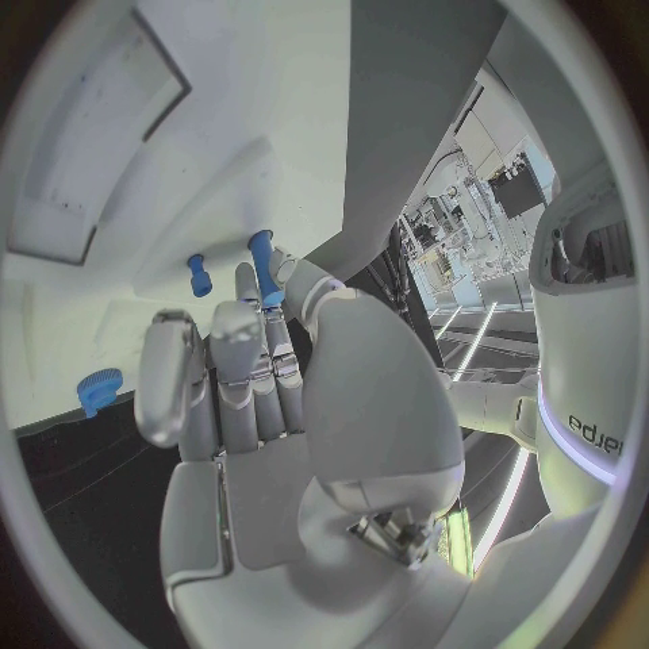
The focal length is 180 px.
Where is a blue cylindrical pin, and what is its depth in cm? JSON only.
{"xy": [202, 284], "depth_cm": 9.8}
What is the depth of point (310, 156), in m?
0.095
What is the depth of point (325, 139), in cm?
8.9
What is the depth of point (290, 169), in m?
0.096
